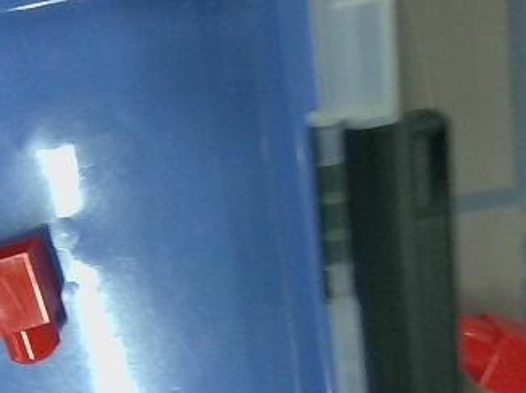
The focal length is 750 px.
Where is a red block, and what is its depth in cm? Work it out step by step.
Location: (12, 277)
Edges: (2, 247), (40, 360)
Apparent size = √((40 − 2)² + (360 − 247)²) = 119 px
Physical size ≈ 5.8 cm
Distance = focal length × physical size ÷ apparent size = 750 × 5.8 ÷ 119 = 36.6 cm
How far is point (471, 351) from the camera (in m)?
0.379
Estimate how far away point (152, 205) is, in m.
0.382
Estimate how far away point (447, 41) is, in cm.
38.6
